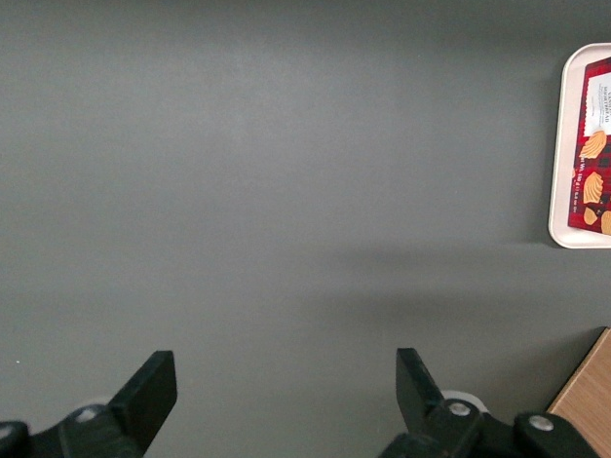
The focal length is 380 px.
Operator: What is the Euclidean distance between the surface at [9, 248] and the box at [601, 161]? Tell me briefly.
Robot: Roughly 83.8 cm.
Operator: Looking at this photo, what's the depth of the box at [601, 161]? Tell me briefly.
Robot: Depth: 46.3 cm.
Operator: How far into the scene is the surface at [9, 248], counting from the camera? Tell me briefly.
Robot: Depth: 58.1 cm.
